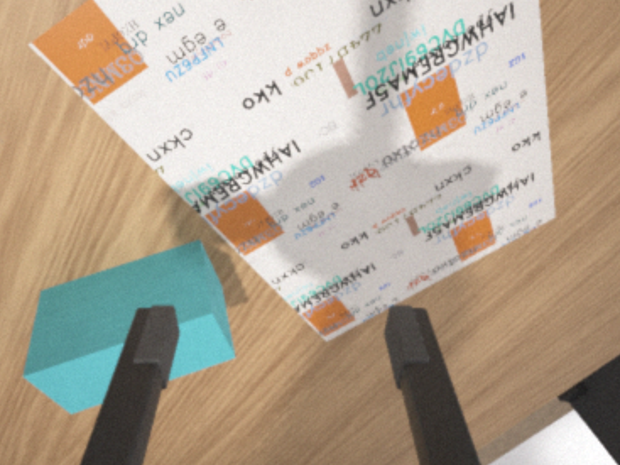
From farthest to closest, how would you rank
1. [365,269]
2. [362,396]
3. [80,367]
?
[362,396], [365,269], [80,367]

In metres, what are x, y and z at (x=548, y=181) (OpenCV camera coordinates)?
(0.171, -0.037, 0.321)

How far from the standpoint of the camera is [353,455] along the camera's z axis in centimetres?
58.0

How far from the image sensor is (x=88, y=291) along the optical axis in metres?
0.243

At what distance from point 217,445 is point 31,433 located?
0.176 metres

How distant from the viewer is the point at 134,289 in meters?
0.239

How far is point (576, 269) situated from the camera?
42.0cm

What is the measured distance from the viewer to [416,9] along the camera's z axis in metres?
0.206

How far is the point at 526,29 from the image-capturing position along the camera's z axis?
9.13 inches

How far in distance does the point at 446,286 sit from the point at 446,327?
6.6cm

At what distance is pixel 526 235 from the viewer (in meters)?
0.359

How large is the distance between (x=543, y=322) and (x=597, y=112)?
0.261 meters

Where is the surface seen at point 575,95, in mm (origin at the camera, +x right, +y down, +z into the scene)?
(163, -84, 273)

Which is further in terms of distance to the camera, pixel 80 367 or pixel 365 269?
pixel 365 269

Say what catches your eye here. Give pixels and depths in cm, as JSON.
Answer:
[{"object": "block", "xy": [105, 311], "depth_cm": 23.0}]

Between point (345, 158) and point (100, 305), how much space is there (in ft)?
0.525

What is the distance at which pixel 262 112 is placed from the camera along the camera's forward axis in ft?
0.713
